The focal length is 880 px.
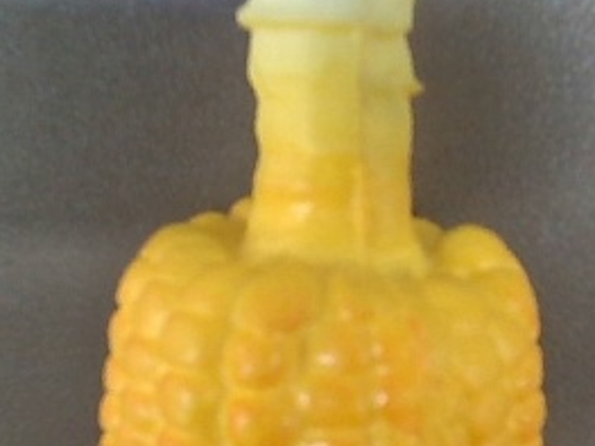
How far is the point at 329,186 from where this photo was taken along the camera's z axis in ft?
0.338

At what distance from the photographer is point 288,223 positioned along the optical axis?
103 mm

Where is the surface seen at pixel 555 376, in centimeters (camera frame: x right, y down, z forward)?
(3.7, 2.2, 12.3)

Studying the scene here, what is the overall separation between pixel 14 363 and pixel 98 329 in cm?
1.4

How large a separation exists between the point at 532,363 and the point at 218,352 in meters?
0.037

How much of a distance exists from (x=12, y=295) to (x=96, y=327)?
0.041 feet

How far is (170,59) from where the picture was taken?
0.398 feet

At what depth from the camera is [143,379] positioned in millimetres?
98

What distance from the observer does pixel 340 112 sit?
0.103m

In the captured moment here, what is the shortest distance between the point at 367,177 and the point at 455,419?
30 millimetres

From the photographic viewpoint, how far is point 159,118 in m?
0.123

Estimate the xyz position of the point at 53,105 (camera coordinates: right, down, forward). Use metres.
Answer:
(-0.032, -0.015, 0.125)

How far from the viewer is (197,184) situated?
124 mm

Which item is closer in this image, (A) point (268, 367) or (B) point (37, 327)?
(A) point (268, 367)

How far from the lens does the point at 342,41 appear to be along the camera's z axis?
0.337 ft

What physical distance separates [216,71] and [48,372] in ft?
0.166

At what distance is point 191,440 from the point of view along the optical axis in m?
0.094

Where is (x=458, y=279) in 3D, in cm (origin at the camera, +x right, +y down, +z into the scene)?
(1.9, 0.7, 10.2)

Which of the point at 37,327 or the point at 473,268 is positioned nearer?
the point at 473,268

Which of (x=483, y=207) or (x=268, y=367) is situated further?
(x=483, y=207)

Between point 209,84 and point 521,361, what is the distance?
2.17 inches
